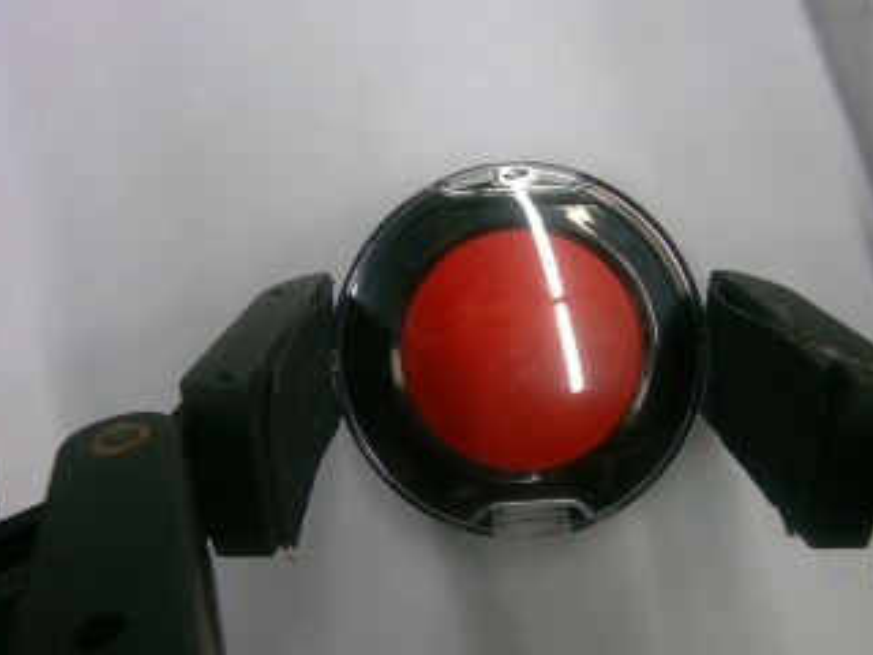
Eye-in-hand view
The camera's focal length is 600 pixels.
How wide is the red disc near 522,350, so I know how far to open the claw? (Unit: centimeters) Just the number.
3.5
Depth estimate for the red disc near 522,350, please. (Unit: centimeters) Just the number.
8.4
